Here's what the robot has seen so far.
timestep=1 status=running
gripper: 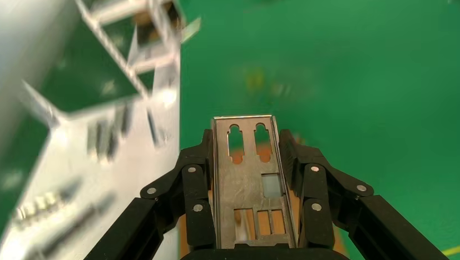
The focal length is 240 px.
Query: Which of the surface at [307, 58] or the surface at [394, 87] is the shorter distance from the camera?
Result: The nearer one is the surface at [394, 87].
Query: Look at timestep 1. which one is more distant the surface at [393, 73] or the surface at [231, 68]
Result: The surface at [231, 68] is deeper.
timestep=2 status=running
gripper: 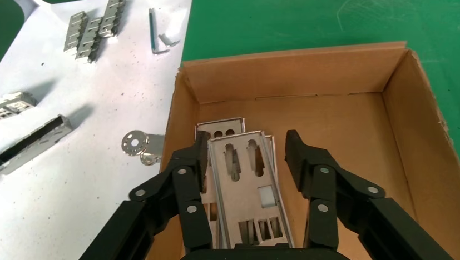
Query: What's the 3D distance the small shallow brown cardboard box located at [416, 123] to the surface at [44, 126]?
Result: ~494 millimeters
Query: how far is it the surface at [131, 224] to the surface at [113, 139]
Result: My estimate is 338 millimeters.
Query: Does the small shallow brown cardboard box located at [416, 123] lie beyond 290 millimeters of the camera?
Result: no
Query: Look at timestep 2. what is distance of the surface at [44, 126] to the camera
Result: That's 396 millimeters.
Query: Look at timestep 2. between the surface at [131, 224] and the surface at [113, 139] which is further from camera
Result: The surface at [113, 139] is the more distant one.
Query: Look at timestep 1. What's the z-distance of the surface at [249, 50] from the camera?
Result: I'd estimate 492 millimeters.
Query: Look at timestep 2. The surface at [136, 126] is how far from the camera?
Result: Looks like 394 millimeters.
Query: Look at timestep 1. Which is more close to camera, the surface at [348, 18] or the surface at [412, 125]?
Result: That would be the surface at [412, 125].
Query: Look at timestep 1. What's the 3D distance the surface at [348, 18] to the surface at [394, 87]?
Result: Roughly 187 millimeters in a straight line.
